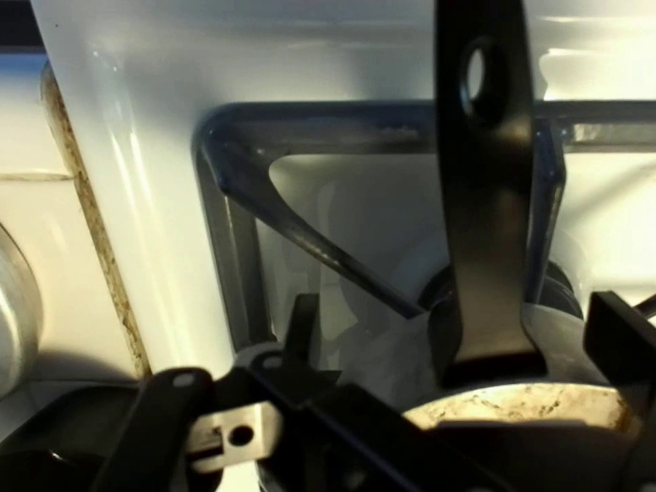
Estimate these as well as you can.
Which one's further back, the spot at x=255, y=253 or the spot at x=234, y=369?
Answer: The spot at x=255, y=253.
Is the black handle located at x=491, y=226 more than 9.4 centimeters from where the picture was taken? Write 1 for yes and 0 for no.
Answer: 1
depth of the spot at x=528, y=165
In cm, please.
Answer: Approximately 10.9 centimeters.
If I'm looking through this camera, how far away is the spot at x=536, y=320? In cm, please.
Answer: Approximately 16.4 centimeters.
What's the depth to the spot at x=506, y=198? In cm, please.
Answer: Approximately 11.4 centimeters.
